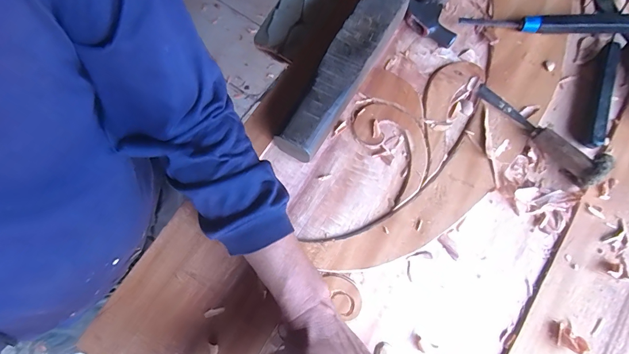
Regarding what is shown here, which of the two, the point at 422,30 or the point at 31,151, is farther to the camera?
the point at 422,30

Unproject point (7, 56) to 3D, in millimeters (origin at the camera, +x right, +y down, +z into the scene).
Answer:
(-162, -64, 187)

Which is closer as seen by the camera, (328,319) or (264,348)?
(328,319)

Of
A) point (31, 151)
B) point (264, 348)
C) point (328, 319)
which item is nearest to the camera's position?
point (31, 151)

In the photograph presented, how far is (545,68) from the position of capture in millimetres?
505

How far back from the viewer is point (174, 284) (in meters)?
0.404

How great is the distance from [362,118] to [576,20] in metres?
0.315

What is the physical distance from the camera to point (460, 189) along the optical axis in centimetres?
45.0

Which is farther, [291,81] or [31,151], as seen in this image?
[291,81]

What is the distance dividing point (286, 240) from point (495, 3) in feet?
1.556

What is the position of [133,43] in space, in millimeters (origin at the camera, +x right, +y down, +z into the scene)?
(-127, -92, 250)

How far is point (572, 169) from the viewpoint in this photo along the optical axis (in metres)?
0.447

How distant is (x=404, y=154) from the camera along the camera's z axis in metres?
0.468

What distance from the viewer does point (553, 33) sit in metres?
0.516

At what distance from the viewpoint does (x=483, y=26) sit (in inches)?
20.49

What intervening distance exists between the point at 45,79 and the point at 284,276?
247 millimetres

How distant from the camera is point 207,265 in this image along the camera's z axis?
0.415 metres

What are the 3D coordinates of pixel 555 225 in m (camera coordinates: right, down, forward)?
(0.290, 0.060, 0.440)

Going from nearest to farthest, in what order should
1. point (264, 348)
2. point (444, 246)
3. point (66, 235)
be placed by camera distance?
point (66, 235) → point (264, 348) → point (444, 246)

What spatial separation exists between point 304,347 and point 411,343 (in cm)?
14.1

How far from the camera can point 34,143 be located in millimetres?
233

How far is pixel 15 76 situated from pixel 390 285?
0.385m

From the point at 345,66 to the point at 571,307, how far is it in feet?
1.257
